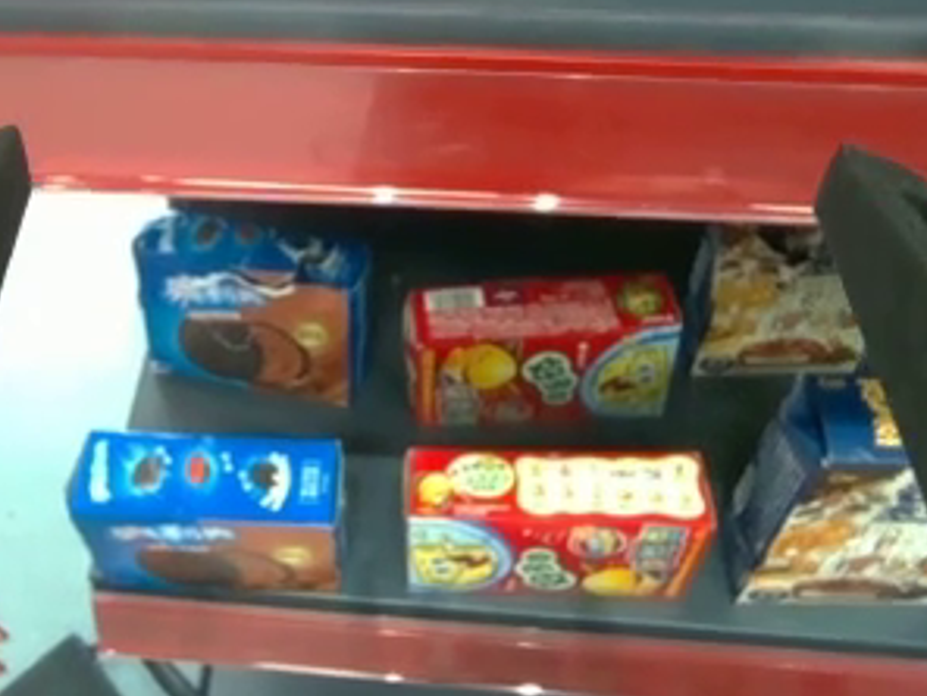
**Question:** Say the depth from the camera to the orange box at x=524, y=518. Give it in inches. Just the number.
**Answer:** 20.0

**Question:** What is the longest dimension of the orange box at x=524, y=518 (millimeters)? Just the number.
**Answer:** 151

